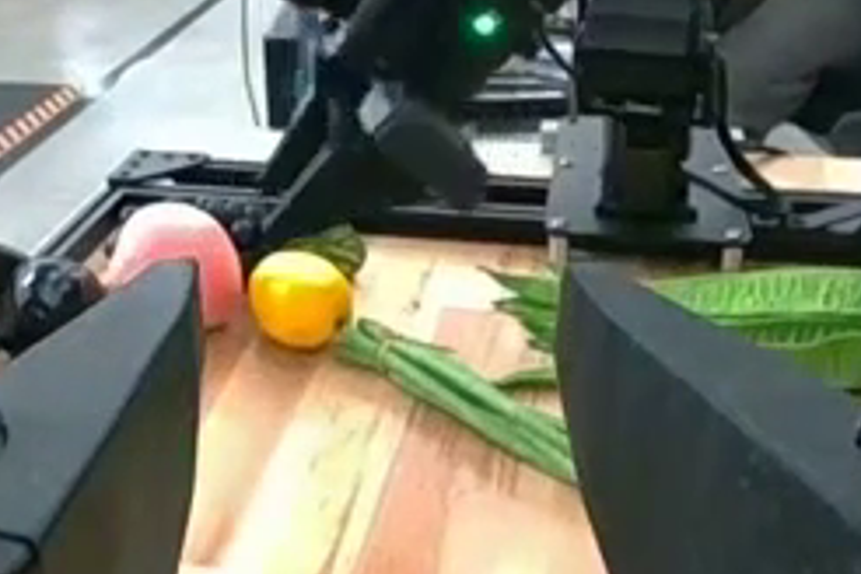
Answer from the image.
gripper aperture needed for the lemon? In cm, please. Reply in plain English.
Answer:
The lemon has a width of 5.7 cm.
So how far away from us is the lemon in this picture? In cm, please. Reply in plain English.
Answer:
In this image, the depth of the lemon is roughly 62.5 cm.
